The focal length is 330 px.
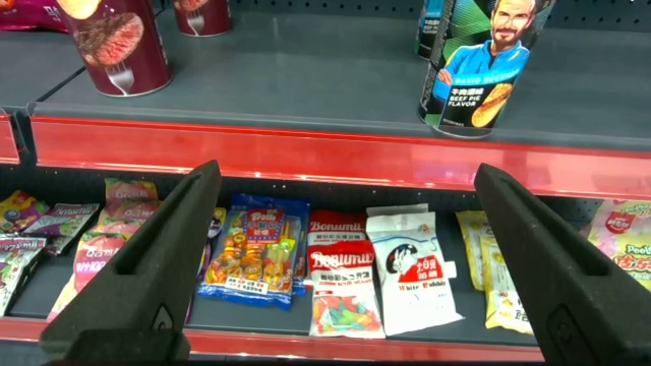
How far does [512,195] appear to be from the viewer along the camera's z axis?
4.29 inches

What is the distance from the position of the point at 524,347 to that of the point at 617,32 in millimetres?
509

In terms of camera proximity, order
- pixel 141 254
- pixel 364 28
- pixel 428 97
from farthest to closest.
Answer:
pixel 364 28 → pixel 428 97 → pixel 141 254

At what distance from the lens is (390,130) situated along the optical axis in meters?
0.258

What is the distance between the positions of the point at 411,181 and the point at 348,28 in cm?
27.3

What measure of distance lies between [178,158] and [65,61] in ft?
0.635

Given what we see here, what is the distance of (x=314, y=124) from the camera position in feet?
0.850

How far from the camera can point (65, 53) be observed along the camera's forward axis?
0.354 m

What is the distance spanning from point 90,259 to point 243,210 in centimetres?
30.4

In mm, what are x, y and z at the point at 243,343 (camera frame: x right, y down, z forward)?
(-129, 254, 543)

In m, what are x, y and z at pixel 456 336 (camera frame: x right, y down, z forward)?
(0.226, 0.251, 0.559)

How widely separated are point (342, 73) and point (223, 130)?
143 mm

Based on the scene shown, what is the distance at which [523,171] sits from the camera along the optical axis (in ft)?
0.849

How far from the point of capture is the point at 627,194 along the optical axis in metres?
0.263

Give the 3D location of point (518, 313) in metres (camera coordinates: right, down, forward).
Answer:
(0.337, 0.217, 0.569)

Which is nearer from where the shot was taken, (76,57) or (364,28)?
(76,57)

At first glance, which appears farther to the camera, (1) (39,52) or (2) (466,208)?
(2) (466,208)

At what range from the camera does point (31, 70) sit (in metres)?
0.321

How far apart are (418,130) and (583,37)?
0.386 m

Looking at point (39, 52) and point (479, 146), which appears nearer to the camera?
point (479, 146)

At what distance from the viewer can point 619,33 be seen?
477mm

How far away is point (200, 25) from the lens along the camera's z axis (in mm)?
390

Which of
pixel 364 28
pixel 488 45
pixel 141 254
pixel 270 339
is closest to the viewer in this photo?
pixel 141 254
